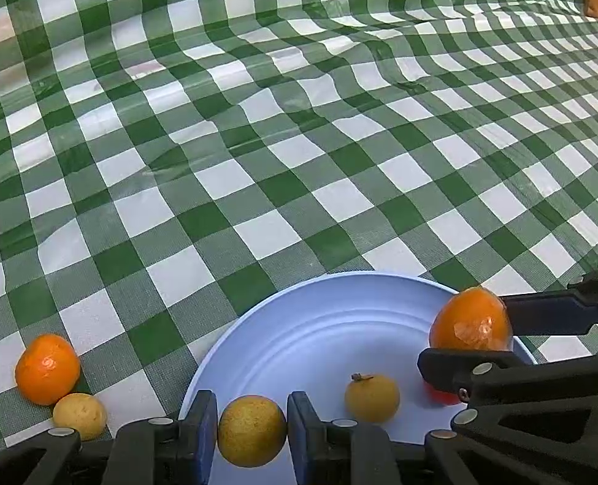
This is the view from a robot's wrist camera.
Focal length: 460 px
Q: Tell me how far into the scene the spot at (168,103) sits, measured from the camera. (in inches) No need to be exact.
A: 15in
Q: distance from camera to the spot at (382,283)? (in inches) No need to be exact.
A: 10in
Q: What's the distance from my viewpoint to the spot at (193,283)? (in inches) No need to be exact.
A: 10in
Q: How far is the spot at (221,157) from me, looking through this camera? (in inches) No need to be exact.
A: 13in
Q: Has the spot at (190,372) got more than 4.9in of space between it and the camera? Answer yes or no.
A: yes
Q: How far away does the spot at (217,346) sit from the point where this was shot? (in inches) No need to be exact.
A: 9in
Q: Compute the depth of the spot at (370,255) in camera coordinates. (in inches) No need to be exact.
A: 12in
